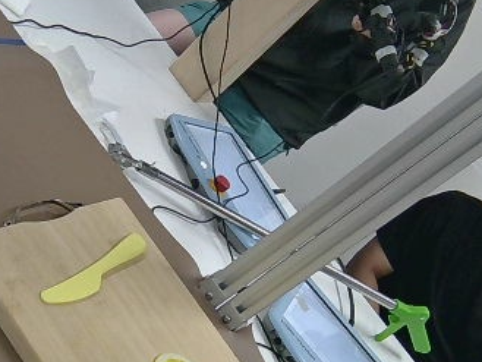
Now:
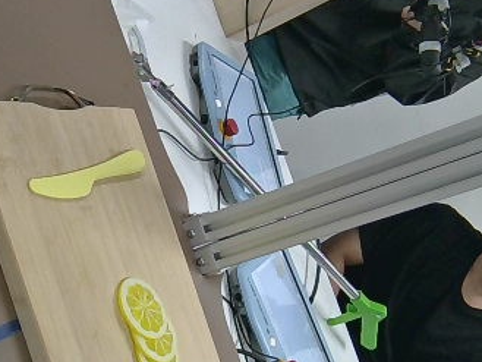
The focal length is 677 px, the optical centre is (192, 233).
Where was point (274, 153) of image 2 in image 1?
[272, 193]
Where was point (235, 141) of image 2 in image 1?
[230, 195]
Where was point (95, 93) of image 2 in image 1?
[81, 194]
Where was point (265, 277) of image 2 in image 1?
[299, 314]
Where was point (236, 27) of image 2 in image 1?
[200, 89]
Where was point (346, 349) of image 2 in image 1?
[402, 360]
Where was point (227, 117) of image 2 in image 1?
[216, 175]
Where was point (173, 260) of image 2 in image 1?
[198, 325]
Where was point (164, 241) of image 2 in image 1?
[185, 310]
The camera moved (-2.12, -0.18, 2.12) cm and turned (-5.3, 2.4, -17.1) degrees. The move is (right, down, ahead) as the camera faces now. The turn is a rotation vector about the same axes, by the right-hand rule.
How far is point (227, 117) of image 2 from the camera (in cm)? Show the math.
Match in image 1: (216, 175)
Lens distortion: small
Corrected for the turn = (216, 175) rotated by (5.3, -2.4, 17.1) degrees = (214, 118)
Shift in x = 214 − 227 = -13 px
Pixels from centre = 214 − 192 = 22 px
Depth = (focal length × move right − pixels from centre × move ahead) / shift = (677 × (-2.12) − 22 × 2.12) / (-13) = (-1435.24 − 46.64) / (-13) = -1481.88 / (-13) = 114.0 cm
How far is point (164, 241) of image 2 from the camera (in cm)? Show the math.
Match in image 1: (185, 310)
Lens distortion: small
Corrected for the turn = (185, 310) rotated by (5.3, -2.4, 17.1) degrees = (144, 238)
Shift in x = 144 − 164 = -20 px
Pixels from centre = 144 − 192 = -48 px
Depth = (focal length × move right − pixels from centre × move ahead) / shift = (677 × (-2.12) − (-48) × 2.12) / (-20) = (-1435.24 − (-101.76)) / (-20) = -1333.48 / (-20) = 66.7 cm
